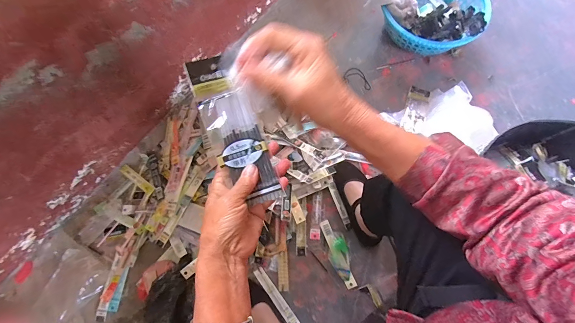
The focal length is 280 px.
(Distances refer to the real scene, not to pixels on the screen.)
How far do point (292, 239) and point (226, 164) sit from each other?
481 millimetres

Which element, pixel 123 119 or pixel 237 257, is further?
pixel 123 119

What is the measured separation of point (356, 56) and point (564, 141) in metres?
0.604

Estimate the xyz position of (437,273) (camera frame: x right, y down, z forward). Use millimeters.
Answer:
(186, 140, 355)

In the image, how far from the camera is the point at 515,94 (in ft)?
3.000

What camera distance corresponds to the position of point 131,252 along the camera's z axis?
2.447ft

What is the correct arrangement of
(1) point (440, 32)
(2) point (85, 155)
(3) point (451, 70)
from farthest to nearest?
(3) point (451, 70), (1) point (440, 32), (2) point (85, 155)

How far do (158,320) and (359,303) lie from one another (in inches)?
18.34

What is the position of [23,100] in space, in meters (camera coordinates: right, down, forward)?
(-0.516, -0.120, 0.540)

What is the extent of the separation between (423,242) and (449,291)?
0.061 metres

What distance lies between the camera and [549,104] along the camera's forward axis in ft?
2.940

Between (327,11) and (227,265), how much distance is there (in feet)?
3.547

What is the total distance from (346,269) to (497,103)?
689mm

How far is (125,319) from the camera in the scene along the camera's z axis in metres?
0.706

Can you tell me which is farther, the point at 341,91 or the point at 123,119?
the point at 123,119

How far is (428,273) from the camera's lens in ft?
1.188

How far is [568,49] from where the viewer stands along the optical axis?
3.129 ft

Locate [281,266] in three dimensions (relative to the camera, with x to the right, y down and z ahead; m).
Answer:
(-0.016, 0.274, 0.736)

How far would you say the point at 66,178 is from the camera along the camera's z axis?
0.719 meters

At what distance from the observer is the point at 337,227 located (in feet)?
2.524

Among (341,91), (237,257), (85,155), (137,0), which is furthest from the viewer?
(85,155)

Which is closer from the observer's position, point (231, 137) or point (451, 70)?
point (231, 137)

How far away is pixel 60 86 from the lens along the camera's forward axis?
57.7cm
